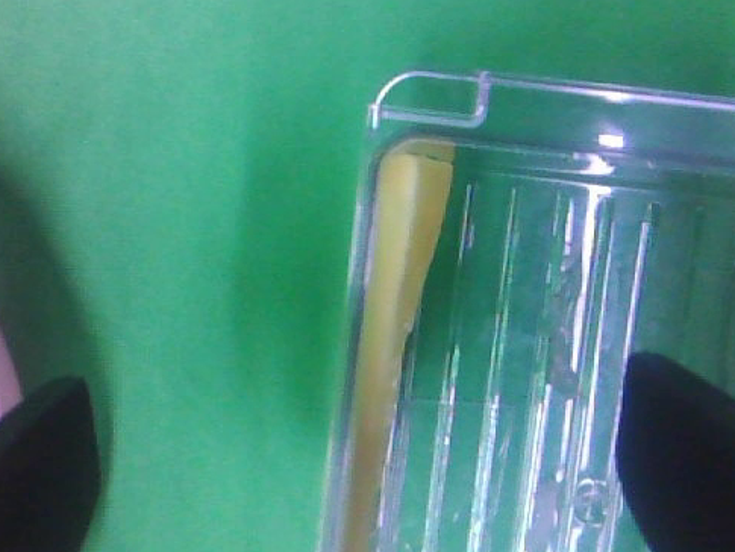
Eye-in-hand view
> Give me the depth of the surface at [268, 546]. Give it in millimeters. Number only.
201
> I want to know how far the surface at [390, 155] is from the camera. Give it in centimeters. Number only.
13.9
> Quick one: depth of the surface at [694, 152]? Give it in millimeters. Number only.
144
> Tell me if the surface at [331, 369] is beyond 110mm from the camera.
yes
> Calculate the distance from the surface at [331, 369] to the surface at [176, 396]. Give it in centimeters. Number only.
4.0
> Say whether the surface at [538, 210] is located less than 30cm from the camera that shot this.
yes
